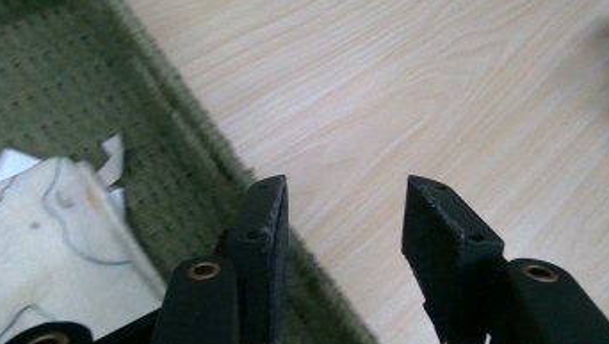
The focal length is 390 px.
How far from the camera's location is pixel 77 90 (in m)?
0.261

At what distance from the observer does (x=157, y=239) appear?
23.5 centimetres

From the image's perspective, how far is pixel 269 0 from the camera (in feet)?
1.055

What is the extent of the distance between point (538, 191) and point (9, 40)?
15.75 inches

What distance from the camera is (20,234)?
207mm

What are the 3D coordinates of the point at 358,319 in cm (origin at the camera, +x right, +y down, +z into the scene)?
(1.8, 4.9, 12.7)

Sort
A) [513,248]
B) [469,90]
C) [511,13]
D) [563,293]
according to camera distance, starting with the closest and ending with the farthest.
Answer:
[563,293], [513,248], [469,90], [511,13]

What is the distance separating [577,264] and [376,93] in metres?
0.198

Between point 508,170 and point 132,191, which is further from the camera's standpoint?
point 508,170

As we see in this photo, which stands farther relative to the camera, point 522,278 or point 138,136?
point 138,136

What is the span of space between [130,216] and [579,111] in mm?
372

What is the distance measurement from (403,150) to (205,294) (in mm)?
248

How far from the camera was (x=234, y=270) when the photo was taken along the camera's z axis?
0.069m

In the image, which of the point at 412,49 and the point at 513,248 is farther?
the point at 412,49

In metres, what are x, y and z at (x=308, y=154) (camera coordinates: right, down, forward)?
(0.003, -0.013, 0.276)

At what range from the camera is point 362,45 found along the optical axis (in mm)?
321

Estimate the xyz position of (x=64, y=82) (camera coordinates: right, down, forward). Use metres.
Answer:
(-0.161, -0.060, 0.262)

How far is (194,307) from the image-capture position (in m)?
0.060

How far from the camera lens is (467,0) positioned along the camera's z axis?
14.31 inches

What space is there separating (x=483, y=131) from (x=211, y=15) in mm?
236

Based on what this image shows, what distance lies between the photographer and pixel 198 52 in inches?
11.47

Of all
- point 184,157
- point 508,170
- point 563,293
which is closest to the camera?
point 563,293

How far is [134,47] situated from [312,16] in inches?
7.62
